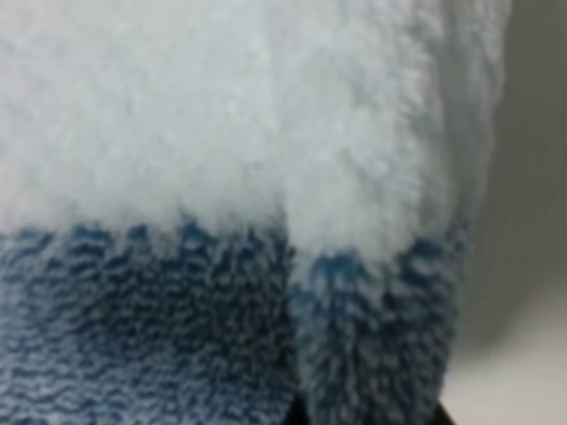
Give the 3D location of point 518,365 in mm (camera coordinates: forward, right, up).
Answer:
(158, 47, -31)

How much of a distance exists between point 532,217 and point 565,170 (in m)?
0.010

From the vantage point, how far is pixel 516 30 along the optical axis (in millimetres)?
138

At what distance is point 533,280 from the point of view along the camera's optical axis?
152 mm

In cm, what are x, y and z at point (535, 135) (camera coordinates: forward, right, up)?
(14.4, 4.6, 1.4)

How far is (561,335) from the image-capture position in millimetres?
156

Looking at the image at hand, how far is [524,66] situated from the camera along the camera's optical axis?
14.0cm

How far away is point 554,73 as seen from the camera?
14.0 centimetres

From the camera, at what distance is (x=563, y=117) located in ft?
0.467

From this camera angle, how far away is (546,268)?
15.1cm

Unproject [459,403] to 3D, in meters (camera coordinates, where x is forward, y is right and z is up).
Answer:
(0.160, 0.036, -0.039)

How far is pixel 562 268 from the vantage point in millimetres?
151

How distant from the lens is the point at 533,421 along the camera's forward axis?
0.162 metres
